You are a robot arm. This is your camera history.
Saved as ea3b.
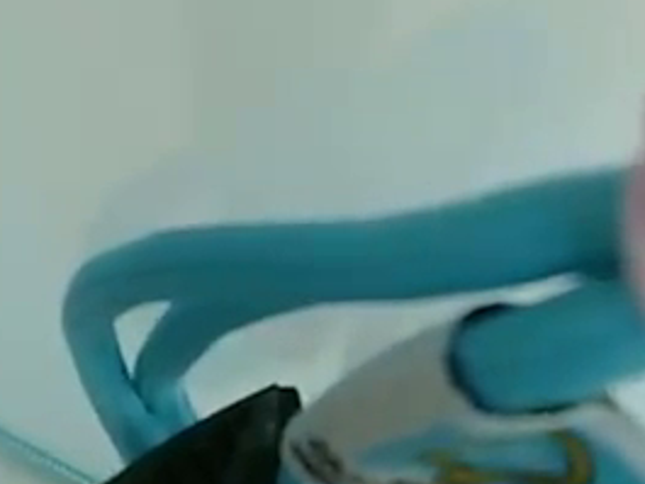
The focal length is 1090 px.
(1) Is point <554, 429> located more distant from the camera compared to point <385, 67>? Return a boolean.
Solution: False
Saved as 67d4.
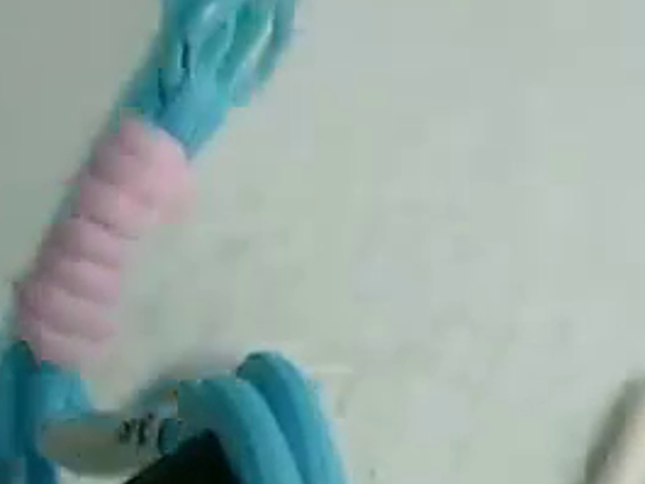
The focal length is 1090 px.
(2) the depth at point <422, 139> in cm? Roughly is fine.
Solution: 39
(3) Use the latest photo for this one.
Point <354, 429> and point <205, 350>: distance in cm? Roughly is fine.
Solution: 5
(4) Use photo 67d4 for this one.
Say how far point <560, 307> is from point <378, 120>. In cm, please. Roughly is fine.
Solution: 9
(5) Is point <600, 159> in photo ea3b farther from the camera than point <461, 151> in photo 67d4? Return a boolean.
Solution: False
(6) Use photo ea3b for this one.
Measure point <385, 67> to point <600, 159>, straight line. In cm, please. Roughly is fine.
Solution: 5
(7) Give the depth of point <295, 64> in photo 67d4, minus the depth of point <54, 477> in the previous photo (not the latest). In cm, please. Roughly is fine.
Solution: 19
